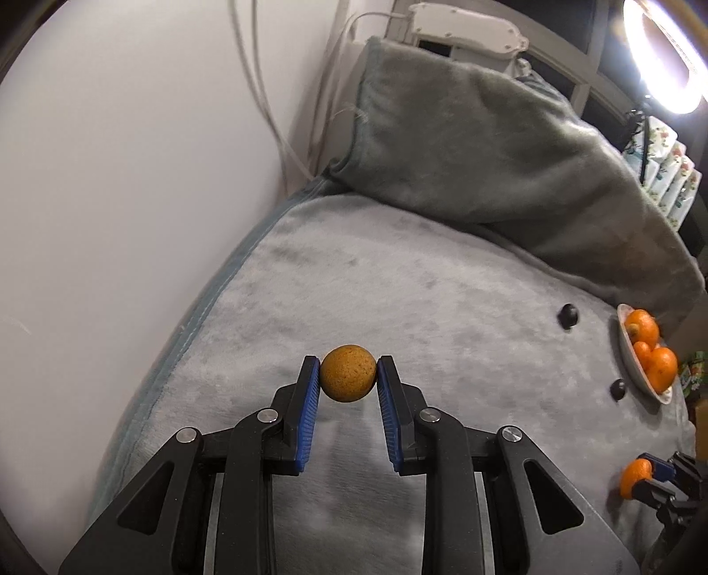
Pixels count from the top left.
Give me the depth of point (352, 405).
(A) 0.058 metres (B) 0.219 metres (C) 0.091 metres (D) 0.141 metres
D

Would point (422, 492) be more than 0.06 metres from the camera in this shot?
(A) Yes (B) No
A

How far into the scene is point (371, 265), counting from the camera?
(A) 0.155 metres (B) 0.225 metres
B

